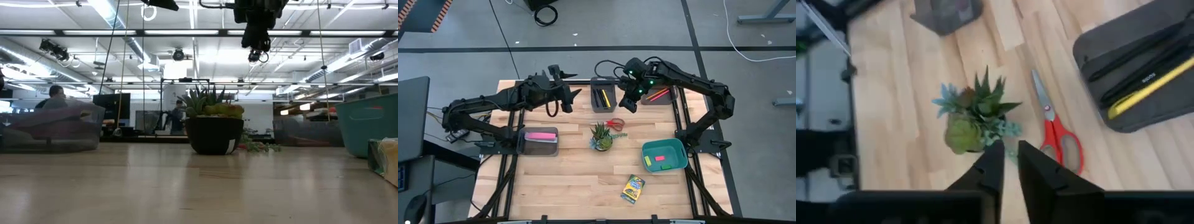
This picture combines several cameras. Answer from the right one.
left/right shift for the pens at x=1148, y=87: Right 212mm
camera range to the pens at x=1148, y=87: 287mm
